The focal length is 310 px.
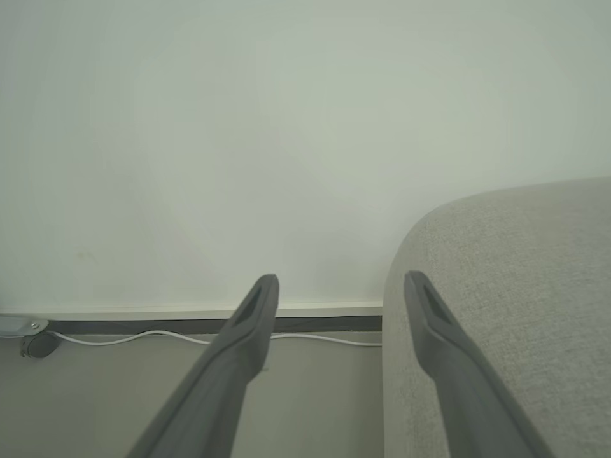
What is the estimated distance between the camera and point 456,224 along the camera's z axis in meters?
0.232

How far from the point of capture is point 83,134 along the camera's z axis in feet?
1.486

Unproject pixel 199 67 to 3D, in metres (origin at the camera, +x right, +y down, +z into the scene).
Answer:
(-0.124, -0.189, 0.374)

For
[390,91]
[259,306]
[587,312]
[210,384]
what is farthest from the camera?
[390,91]

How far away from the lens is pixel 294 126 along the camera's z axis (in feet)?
1.301

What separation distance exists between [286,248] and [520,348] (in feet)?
1.347

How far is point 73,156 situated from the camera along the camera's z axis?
0.477 m

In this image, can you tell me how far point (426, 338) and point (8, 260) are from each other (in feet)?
2.733

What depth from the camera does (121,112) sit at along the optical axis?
1.388 feet

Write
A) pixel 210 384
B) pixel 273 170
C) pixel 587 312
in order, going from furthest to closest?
pixel 273 170 → pixel 587 312 → pixel 210 384

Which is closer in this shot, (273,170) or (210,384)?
(210,384)

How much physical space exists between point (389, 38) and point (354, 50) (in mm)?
39

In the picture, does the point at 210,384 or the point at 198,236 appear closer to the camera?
the point at 210,384

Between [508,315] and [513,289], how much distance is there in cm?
1.9

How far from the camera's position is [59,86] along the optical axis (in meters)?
0.417

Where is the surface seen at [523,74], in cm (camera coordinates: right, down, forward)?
(23.6, -16.9, 31.4)

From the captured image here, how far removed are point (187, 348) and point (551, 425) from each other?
2.072 feet

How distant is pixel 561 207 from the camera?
0.204m

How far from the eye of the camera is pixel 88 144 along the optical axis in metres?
0.461

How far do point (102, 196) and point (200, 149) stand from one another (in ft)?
0.649

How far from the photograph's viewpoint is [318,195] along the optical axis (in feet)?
1.475

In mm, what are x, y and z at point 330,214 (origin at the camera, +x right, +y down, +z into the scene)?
(37, -22, 465)

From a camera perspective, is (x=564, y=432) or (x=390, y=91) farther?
(x=390, y=91)
